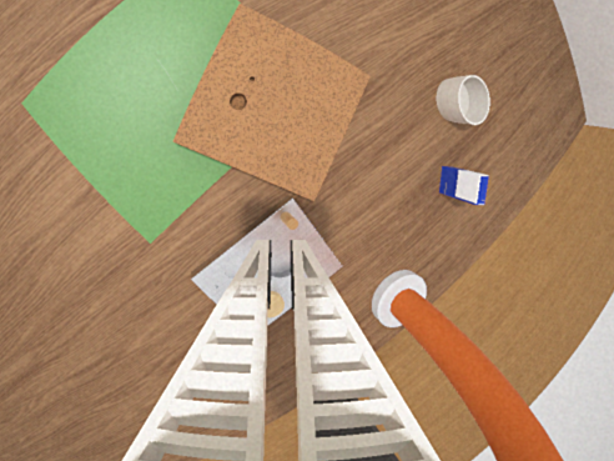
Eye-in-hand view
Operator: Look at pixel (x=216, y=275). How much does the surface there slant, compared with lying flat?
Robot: 0 deg
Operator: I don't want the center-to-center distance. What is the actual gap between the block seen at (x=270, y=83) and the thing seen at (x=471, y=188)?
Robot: 17.4 cm
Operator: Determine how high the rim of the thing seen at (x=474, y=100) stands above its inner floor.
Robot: 3.9 cm
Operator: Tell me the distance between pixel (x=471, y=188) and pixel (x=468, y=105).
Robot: 13.2 cm
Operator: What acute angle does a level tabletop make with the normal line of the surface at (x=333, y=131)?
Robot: 90 deg
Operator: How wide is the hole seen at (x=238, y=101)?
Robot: 1.8 cm
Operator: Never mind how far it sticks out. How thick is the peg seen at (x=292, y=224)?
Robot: 1.2 cm
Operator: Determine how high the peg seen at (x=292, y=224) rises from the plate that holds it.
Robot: 2.8 cm
